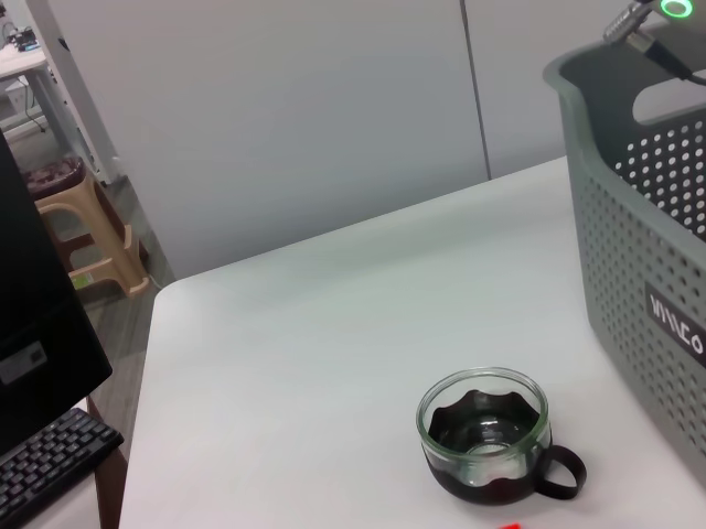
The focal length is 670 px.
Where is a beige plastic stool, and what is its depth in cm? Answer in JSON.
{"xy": [62, 186], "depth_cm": 227.3}
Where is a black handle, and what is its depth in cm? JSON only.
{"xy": [559, 454], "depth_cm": 36.1}
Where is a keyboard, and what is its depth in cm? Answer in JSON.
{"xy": [40, 468], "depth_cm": 80.2}
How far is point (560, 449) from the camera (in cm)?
36.0
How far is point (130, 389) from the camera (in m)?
1.875
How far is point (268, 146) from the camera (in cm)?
72.0
